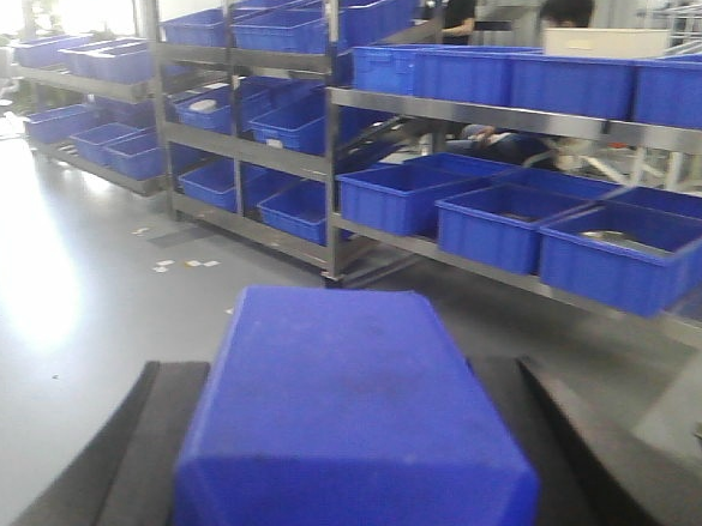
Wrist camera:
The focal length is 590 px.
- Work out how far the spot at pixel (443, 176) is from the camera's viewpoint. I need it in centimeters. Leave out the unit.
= 234.8
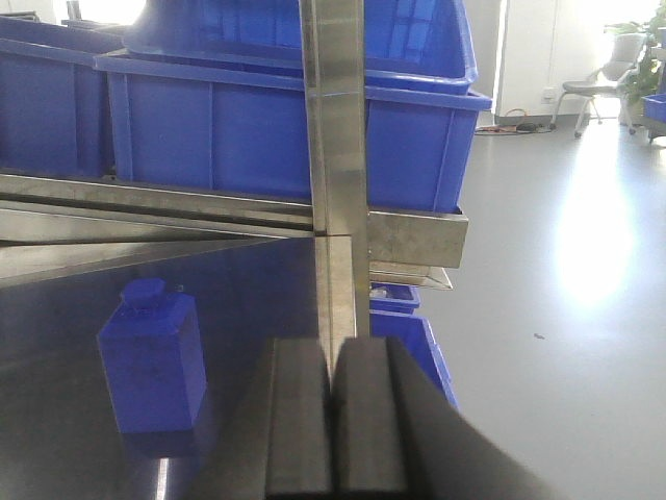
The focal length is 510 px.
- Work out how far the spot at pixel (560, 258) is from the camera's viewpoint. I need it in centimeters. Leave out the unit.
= 213.0
